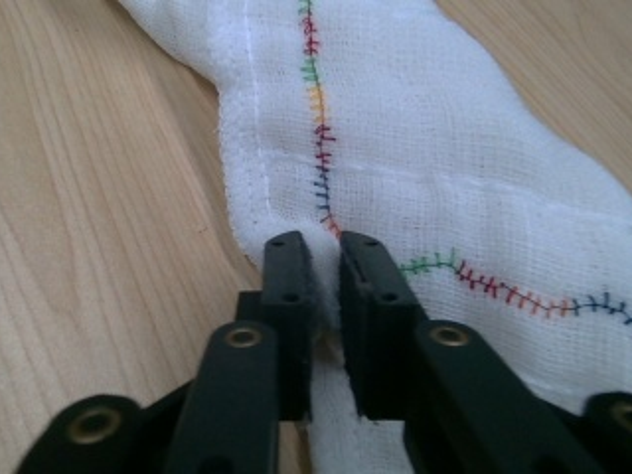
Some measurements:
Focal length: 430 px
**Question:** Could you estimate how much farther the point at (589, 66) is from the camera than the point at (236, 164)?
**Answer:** 3 in.

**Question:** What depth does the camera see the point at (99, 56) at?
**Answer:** 5 in.

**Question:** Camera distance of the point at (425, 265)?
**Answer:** 4 in.

